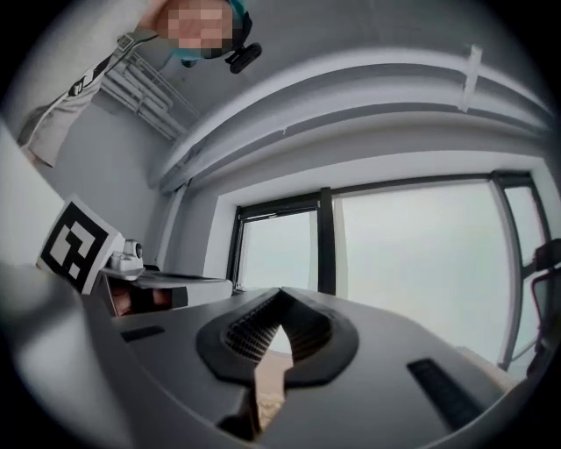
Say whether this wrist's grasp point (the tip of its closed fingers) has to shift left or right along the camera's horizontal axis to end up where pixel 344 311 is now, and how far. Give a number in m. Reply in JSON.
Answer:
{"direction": "right", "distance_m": 0.044}

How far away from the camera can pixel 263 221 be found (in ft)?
4.298

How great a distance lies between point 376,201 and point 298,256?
2.486 ft

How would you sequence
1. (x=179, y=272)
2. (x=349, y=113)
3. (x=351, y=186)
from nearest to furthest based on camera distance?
1. (x=349, y=113)
2. (x=351, y=186)
3. (x=179, y=272)

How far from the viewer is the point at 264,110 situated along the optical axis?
706 mm

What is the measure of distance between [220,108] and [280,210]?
3.058ft

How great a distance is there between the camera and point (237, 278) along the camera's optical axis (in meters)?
1.191

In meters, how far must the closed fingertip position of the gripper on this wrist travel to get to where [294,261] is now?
0.975

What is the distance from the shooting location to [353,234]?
2.925 feet

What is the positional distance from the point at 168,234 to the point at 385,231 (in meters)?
2.057

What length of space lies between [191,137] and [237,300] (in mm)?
1232

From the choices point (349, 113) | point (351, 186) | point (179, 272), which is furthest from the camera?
point (179, 272)

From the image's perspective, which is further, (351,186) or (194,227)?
(194,227)

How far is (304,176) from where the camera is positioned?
919 mm

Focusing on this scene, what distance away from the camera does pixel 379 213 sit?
0.841 meters

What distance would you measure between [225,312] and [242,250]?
130.1 centimetres

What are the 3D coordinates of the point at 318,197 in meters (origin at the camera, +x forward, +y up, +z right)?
(1.066, 0.205, 0.319)

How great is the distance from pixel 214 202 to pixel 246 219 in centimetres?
38.0

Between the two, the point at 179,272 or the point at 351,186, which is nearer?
the point at 351,186

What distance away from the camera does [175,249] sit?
1327mm

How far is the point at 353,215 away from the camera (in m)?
0.936

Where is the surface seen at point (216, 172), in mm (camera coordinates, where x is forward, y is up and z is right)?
(1316, 550, -709)

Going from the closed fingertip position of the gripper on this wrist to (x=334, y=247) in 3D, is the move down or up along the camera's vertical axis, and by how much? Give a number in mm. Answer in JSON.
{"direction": "down", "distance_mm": 118}

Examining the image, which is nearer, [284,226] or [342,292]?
[342,292]

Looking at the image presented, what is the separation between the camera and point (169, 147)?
1.472m

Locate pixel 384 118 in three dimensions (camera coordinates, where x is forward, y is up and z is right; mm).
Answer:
(605, 694, 697)

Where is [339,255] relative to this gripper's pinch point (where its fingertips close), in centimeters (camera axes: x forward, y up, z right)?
(78.3, -18.9, 43.5)
